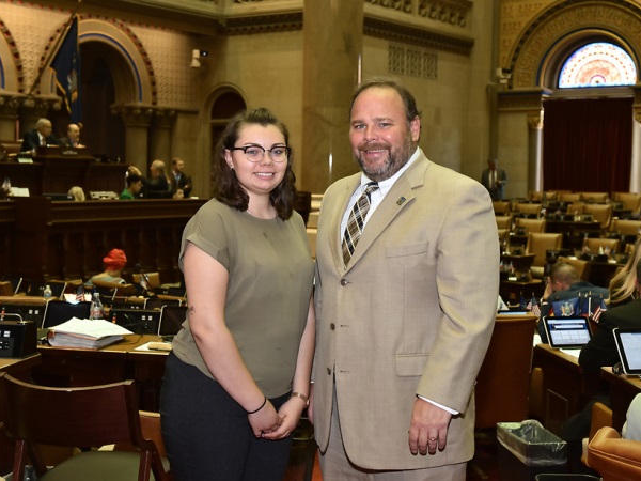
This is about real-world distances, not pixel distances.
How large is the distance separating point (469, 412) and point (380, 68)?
14.3 m

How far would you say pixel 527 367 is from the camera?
189 inches

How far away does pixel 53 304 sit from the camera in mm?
4858

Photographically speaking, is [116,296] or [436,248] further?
[116,296]

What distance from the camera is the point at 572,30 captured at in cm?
2032

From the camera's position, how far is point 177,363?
2.40m

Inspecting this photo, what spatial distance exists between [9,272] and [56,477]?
23.2 ft

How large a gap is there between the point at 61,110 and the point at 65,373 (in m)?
12.2

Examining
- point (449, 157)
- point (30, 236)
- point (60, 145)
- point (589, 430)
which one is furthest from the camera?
point (449, 157)

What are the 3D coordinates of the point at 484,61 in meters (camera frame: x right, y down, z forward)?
(3.40, -3.71, 19.43)

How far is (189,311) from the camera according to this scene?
7.60ft

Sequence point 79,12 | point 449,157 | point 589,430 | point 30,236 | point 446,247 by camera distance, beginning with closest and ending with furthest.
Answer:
point 446,247 → point 589,430 → point 30,236 → point 79,12 → point 449,157

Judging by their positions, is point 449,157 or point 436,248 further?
point 449,157

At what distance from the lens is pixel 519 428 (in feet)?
14.3

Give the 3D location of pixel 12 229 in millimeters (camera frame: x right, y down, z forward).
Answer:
(-3077, -112, 9382)

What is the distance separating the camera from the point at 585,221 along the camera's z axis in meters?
14.3

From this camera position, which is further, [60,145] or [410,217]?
[60,145]

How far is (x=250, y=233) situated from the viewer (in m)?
2.40

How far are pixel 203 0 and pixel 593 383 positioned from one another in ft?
41.4

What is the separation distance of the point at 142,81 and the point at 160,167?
3994 mm

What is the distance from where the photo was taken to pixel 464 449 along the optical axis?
237 cm

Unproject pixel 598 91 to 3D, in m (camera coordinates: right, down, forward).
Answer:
(6.38, -3.42, 21.45)

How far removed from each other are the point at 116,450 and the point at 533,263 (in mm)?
8982
